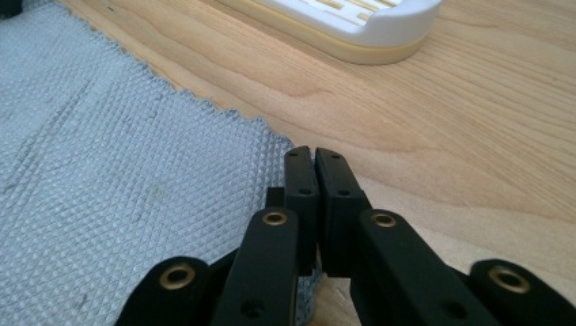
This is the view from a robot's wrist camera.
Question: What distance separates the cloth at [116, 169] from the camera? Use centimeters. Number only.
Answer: 11.9

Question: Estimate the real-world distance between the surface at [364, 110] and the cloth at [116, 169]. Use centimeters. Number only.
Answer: 10.8

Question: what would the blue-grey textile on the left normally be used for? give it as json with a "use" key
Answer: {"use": "wiping and cleaning surfaces"}

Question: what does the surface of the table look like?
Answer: it has a light wood grain pattern running across it.

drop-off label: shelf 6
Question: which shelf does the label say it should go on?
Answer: shelf 6

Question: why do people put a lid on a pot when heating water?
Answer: it keeps the heat in so the water boils faster.

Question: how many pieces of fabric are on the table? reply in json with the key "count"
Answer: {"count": 1}

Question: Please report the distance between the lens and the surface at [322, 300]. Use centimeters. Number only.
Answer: 7.9

